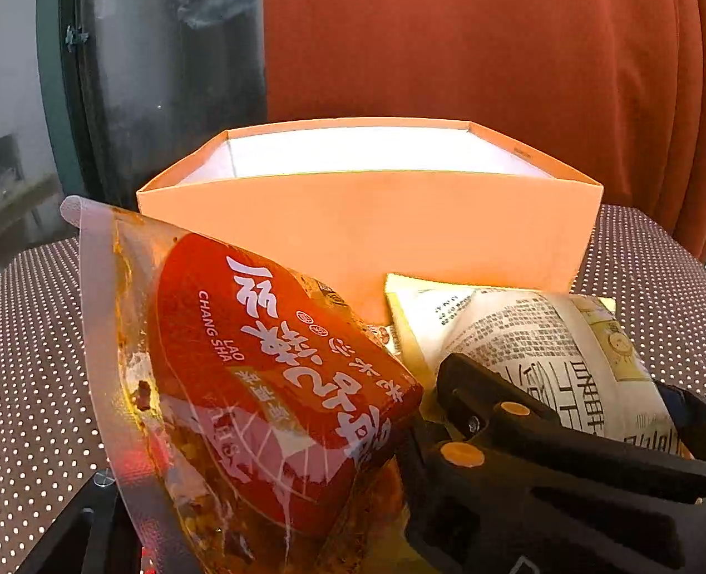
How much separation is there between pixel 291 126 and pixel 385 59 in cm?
13.2

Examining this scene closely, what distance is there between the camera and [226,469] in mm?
60

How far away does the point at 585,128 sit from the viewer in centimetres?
38.4

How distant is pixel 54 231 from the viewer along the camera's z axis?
0.543 m

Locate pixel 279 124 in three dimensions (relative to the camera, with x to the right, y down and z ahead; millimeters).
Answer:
(-73, -168, 320)

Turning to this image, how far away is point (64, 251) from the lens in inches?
14.23

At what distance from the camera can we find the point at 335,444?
0.229ft

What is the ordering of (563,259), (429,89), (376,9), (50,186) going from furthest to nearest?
(50,186), (429,89), (376,9), (563,259)

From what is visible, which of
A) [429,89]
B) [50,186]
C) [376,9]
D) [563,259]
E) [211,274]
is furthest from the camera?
[50,186]

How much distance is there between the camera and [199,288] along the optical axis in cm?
8.0

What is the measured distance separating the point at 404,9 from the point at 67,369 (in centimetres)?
47.2

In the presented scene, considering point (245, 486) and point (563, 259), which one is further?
point (563, 259)

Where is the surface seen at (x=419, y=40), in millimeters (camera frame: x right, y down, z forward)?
(79, -276, 308)

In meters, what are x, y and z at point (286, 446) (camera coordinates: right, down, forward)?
(-0.014, 0.033, 0.066)

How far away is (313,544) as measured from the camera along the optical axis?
0.066m

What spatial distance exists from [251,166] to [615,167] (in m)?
0.559

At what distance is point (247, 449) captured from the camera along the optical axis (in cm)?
6.3

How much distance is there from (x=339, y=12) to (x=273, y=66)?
3.73 inches

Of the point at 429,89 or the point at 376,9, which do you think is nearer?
the point at 376,9

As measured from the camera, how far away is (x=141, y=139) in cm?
49.5

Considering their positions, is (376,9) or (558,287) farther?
(376,9)

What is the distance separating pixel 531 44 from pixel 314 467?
48.5cm

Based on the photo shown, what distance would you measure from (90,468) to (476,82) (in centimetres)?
50.8
